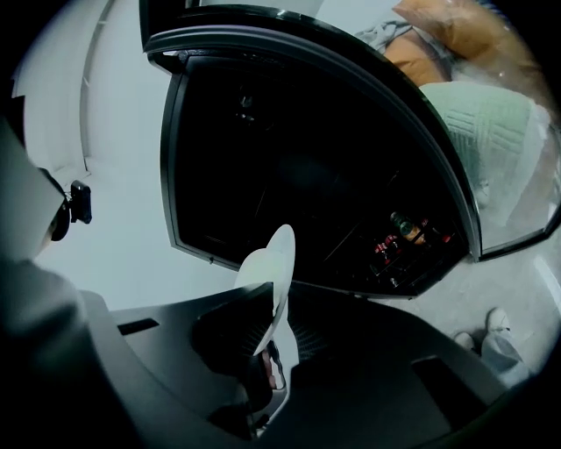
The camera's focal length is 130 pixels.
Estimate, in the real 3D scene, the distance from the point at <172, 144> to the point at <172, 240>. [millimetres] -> 202
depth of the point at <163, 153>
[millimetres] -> 141
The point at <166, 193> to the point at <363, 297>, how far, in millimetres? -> 561
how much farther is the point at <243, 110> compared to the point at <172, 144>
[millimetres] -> 21
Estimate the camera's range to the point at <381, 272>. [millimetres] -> 421
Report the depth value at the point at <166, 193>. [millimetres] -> 177
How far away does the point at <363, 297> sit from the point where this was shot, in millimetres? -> 344
